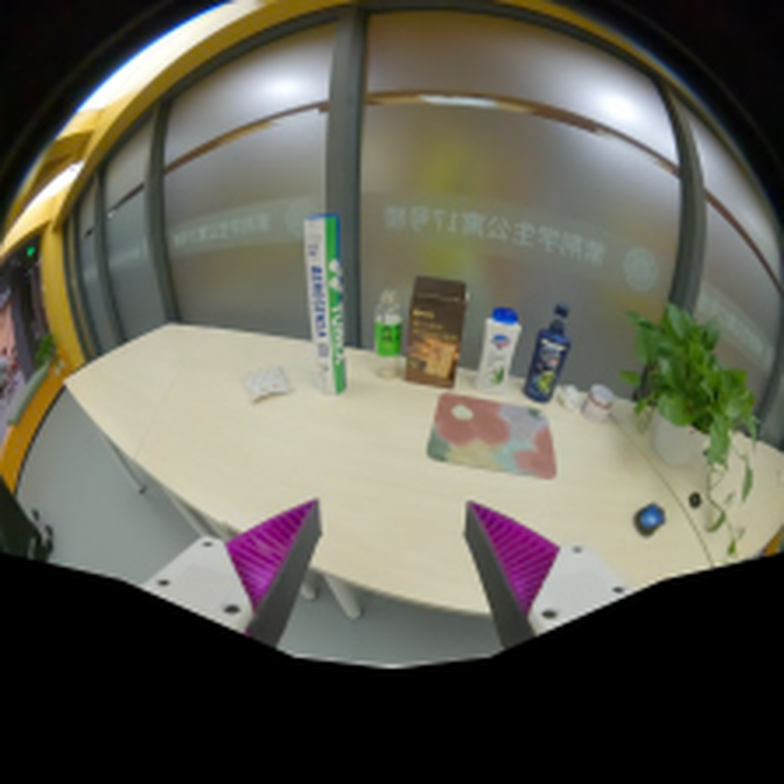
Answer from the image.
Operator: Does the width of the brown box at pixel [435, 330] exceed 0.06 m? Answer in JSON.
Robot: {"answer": true}
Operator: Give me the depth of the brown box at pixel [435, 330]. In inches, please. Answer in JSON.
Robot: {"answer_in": 25.2}
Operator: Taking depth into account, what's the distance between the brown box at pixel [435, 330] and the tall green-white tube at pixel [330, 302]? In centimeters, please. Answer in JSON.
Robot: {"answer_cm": 22.8}
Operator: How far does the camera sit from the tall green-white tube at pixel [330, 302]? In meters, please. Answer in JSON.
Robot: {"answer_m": 0.562}
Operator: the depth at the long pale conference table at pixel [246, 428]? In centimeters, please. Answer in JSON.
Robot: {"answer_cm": 59.0}
